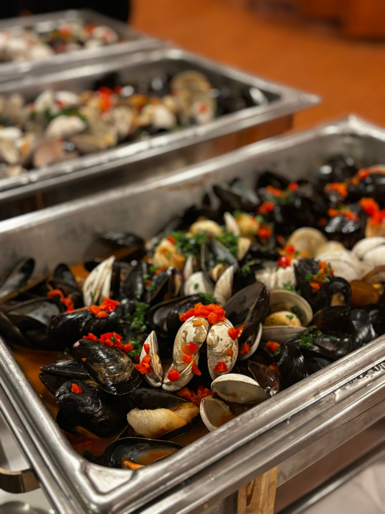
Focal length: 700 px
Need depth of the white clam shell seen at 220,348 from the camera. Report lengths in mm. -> The distance between the camera and the white clam shell seen at 220,348 comes out to 580 mm.
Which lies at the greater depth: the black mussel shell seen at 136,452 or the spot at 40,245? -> Comparing the spot at 40,245 and the black mussel shell seen at 136,452, the more distant object is the spot at 40,245.
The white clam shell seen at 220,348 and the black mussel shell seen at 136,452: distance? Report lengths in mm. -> The Euclidean distance from the white clam shell seen at 220,348 to the black mussel shell seen at 136,452 measures 107 mm.
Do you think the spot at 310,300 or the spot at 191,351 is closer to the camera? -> The spot at 310,300 and the spot at 191,351 differ in depth, and the closer of them is the spot at 191,351.
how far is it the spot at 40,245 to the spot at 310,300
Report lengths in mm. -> The spot at 40,245 and the spot at 310,300 sit about 312 mm from each other.
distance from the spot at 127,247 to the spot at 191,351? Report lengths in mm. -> The 3D distance between the spot at 127,247 and the spot at 191,351 comes to 250 mm.
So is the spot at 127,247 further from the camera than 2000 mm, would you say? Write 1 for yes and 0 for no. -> 0
